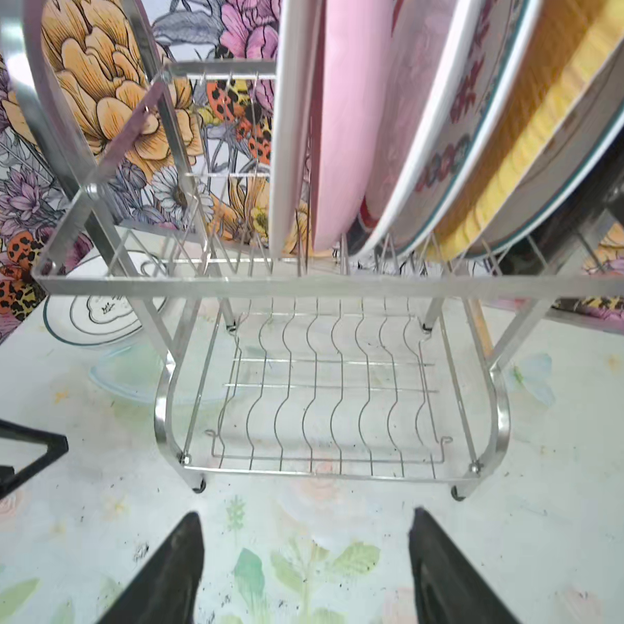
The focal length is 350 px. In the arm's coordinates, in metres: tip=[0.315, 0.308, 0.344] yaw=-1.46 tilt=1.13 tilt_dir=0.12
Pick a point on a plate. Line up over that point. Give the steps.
Plate: at (358, 22)
Spot straight below the gripper: (316, 597)
Gap right in the picture: about 0.019 m
Gap up in the picture: about 0.131 m
Picture right, in the arm's axes = (cos(yaw), sin(yaw)) = (cos(-1.46), sin(-1.46)) = (0.111, -0.994)
Picture up, in the arm's axes = (-sin(yaw), cos(yaw)) = (0.994, 0.111)
Move = gap right * picture right + gap up * picture up = 0.019 * (0.111, -0.994) + 0.131 * (0.994, 0.111) = (0.132, -0.004) m
Goal = tip + move = (0.315, 0.308) + (0.132, -0.004) = (0.447, 0.304) m
Length of the move = sqrt(0.132^2 + (-0.004)^2) = 0.132 m
Lined up before moving (within 0.02 m)? 0.132 >= 0.02, so no
